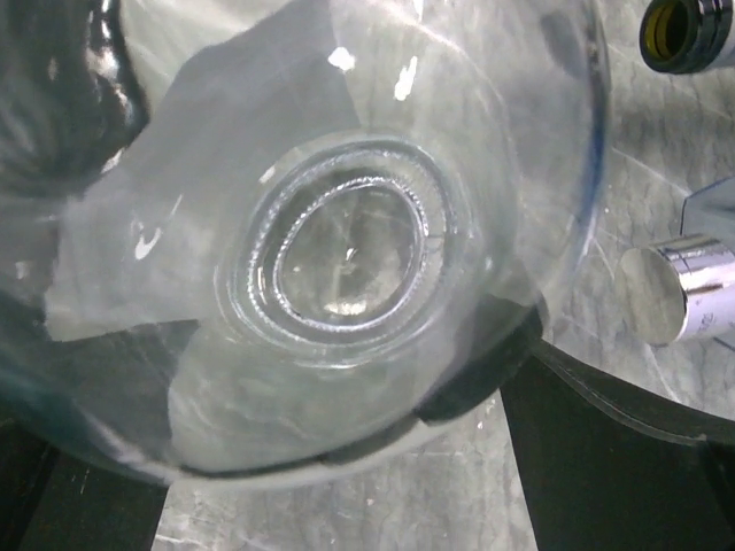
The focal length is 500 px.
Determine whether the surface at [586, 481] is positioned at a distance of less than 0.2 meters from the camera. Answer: Yep
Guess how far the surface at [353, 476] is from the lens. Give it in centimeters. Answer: 20.7 centimeters
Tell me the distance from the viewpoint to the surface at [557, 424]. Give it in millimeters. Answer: 100 millimeters
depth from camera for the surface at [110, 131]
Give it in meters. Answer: 0.191 meters
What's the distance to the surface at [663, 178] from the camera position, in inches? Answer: 8.6 inches
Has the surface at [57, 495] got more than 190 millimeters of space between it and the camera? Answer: Nope
